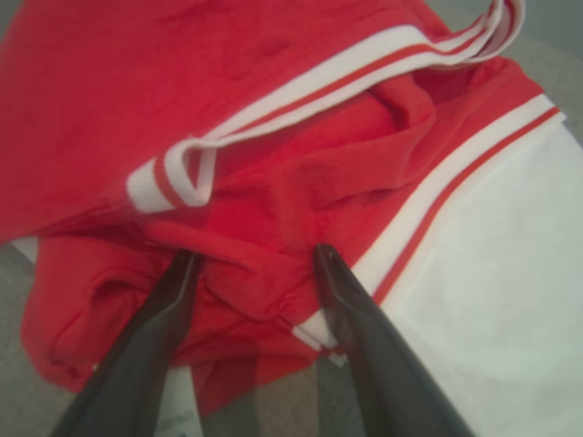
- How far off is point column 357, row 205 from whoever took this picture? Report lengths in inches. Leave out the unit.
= 4.2
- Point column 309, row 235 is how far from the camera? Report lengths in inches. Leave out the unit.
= 4.0
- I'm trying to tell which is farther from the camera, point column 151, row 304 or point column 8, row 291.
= point column 8, row 291
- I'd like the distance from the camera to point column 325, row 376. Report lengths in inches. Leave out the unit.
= 3.9
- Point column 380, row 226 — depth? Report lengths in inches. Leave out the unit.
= 4.2
